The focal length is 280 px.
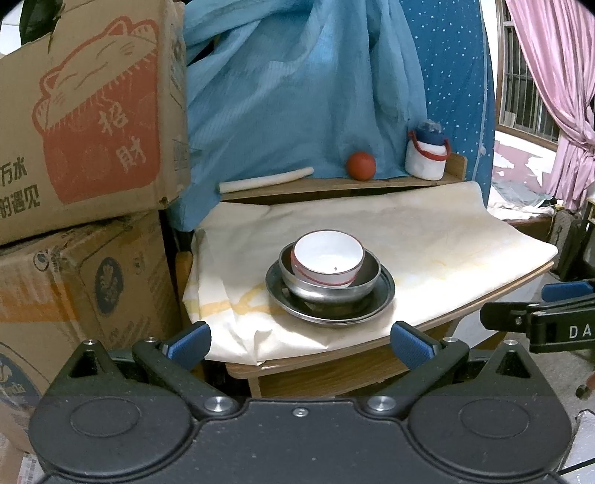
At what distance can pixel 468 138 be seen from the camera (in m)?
0.731

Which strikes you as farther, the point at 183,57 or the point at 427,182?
the point at 427,182

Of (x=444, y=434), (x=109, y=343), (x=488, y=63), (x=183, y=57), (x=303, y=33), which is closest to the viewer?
(x=444, y=434)

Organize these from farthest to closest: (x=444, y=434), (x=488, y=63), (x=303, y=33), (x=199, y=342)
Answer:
(x=488, y=63) > (x=303, y=33) > (x=199, y=342) > (x=444, y=434)

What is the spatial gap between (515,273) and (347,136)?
501mm

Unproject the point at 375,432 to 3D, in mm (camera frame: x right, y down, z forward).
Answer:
(16, 36, 48)

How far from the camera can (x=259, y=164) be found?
62.3cm

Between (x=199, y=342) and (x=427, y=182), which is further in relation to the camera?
(x=427, y=182)

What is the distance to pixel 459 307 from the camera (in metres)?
0.360

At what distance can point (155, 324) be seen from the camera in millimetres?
253

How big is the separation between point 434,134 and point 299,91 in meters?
0.373

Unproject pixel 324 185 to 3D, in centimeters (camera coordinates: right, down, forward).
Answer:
(5.8, -17.0, 63.9)

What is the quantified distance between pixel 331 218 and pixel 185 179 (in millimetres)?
404

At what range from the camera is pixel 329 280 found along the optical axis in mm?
349

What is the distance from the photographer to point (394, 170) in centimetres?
72.1

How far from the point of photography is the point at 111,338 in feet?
0.523

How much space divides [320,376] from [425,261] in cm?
28.5

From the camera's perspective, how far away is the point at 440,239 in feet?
1.815

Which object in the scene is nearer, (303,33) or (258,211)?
(303,33)

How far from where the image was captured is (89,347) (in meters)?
0.078

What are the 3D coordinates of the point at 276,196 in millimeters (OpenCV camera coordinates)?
(-58, -147, 654)

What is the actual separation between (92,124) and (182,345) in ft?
0.547

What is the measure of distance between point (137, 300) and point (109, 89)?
0.575 feet
